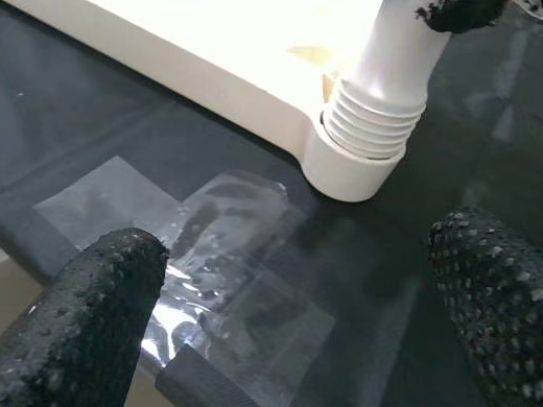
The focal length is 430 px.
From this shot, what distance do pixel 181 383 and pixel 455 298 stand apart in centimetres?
13.5

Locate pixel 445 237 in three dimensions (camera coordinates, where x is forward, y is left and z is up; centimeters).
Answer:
(9.3, -3.8, -0.7)

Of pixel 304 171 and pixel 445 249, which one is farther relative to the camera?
pixel 304 171

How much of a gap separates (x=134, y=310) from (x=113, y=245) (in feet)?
0.044

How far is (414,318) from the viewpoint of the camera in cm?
21.1

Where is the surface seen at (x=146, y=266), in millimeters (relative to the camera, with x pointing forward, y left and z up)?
(90, 27, -13)

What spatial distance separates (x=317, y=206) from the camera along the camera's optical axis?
0.830 feet

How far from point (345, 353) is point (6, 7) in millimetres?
356

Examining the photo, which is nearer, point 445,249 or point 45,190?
point 445,249

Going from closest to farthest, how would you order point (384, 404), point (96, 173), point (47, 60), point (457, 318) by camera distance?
point (457, 318) → point (384, 404) → point (96, 173) → point (47, 60)

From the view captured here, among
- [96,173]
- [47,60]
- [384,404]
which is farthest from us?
[47,60]

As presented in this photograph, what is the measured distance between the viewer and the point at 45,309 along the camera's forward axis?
0.065 m

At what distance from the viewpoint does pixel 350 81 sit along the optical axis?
22.6cm

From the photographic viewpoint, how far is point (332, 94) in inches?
9.55

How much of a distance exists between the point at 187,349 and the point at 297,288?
6.0cm

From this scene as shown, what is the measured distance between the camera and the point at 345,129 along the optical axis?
23.4 cm

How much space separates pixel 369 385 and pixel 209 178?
138 mm

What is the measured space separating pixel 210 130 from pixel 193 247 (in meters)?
0.096

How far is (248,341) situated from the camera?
7.39 inches

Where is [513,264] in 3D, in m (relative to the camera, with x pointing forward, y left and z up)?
(0.073, -0.042, -0.011)

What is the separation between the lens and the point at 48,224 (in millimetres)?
206

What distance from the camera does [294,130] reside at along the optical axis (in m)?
0.268
